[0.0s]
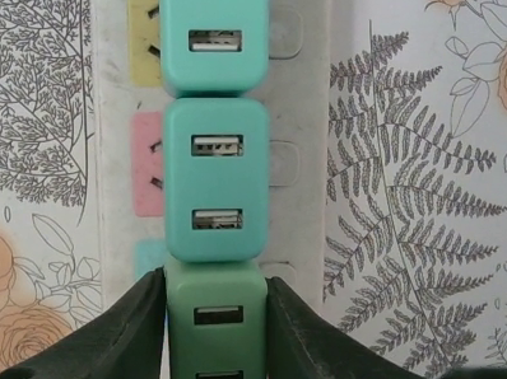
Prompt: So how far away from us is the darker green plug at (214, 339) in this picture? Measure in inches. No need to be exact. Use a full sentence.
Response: The darker green plug at (214, 339) appears at a camera distance of 5 inches.

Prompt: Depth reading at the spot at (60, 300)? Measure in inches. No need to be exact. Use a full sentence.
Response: The camera is separated from the spot at (60, 300) by 8 inches.

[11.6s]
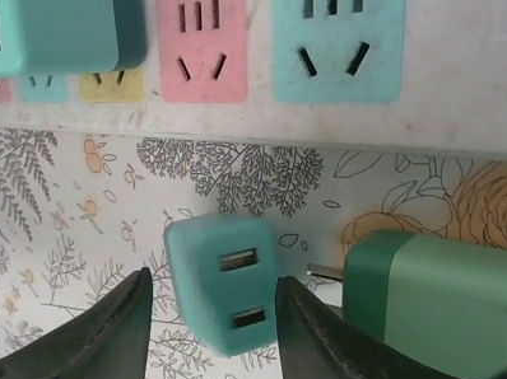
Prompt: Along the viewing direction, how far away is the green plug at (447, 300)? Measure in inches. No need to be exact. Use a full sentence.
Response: The green plug at (447, 300) has a depth from the camera of 5 inches.

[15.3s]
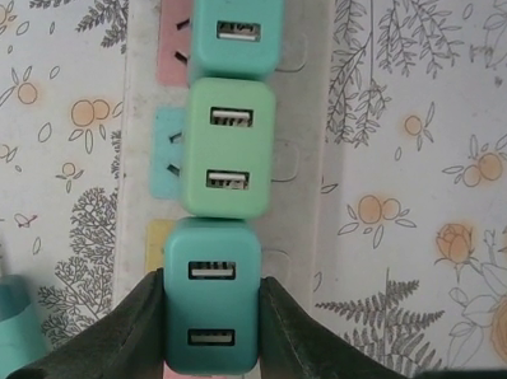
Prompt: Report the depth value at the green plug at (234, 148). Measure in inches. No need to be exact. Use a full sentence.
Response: The scene depth at the green plug at (234, 148) is 6 inches.

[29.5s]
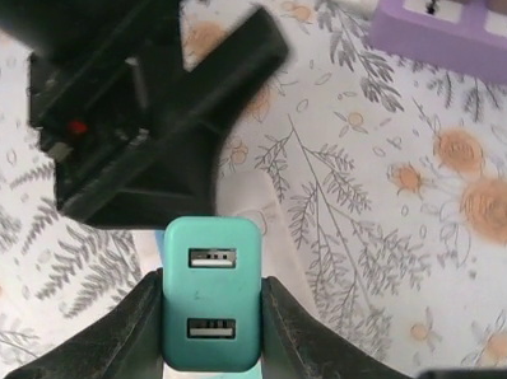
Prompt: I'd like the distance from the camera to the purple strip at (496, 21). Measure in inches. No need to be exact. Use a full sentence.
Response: Looking through the camera, the purple strip at (496, 21) is about 12 inches away.

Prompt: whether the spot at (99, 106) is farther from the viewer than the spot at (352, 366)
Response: Yes.

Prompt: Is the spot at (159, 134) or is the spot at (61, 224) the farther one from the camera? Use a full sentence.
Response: Of the spot at (159, 134) and the spot at (61, 224), the one farther from the camera is the spot at (61, 224).

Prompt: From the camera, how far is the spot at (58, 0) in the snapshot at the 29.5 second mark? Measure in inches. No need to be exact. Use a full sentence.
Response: The estimated depth of the spot at (58, 0) in the snapshot at the 29.5 second mark from the camera is 6 inches.

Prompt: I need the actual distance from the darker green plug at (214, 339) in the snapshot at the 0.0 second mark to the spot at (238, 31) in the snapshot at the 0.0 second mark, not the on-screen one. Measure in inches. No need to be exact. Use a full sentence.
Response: As the crow flies, the darker green plug at (214, 339) in the snapshot at the 0.0 second mark to the spot at (238, 31) in the snapshot at the 0.0 second mark is 3 inches.

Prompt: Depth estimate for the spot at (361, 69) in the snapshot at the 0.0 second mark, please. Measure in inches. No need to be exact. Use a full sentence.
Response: Seen from the camera, the spot at (361, 69) in the snapshot at the 0.0 second mark lies at a depth of 8 inches.

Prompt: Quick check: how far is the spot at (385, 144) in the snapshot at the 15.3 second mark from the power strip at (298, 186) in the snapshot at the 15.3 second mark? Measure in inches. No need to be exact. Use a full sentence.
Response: The distance separating the spot at (385, 144) in the snapshot at the 15.3 second mark and the power strip at (298, 186) in the snapshot at the 15.3 second mark is roughly 2 inches.

